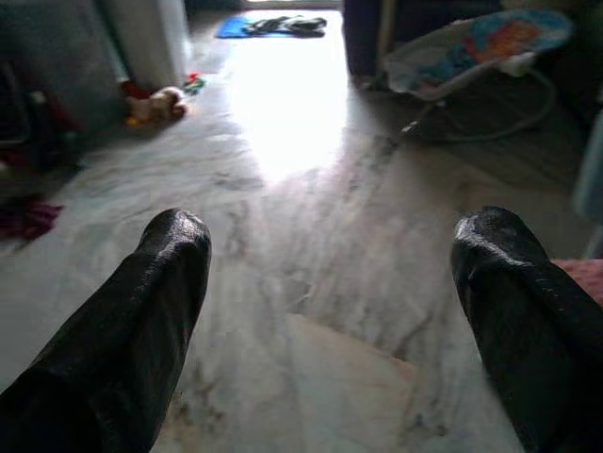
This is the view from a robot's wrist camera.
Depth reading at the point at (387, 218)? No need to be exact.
118cm
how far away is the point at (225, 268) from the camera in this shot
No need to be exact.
106cm
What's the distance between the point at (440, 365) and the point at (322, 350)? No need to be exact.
27cm
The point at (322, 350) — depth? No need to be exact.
90cm
